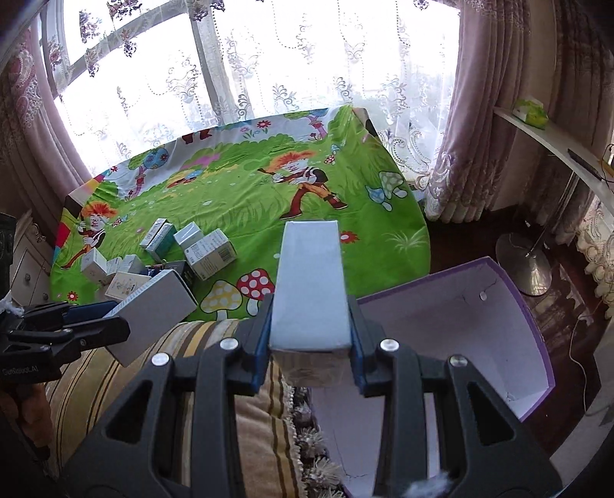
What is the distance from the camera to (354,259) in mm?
327

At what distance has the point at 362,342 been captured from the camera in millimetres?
82

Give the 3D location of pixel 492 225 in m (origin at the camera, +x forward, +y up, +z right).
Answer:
(1.080, 0.077, 1.065)

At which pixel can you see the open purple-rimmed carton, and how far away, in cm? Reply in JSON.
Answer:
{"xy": [479, 325], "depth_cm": 31.4}

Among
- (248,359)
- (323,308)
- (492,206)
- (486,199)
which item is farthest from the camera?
(492,206)

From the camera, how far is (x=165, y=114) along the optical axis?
0.651 m

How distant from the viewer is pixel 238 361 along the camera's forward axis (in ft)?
0.241

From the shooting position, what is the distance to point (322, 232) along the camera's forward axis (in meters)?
0.137

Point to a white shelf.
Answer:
(557, 141)

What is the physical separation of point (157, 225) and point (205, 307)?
9.59 inches

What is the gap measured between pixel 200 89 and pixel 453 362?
0.918 m

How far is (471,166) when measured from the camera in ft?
2.618

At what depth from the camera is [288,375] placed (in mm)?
111

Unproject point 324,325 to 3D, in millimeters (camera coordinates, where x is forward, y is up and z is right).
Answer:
(94, -37, 6)

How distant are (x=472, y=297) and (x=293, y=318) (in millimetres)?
385

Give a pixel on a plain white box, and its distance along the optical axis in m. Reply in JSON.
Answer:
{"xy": [310, 276], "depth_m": 0.114}

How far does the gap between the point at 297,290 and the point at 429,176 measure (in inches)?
45.08

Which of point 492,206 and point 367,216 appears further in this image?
point 492,206

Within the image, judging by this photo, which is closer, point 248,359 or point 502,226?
point 248,359

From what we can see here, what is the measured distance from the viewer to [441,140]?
0.885 meters
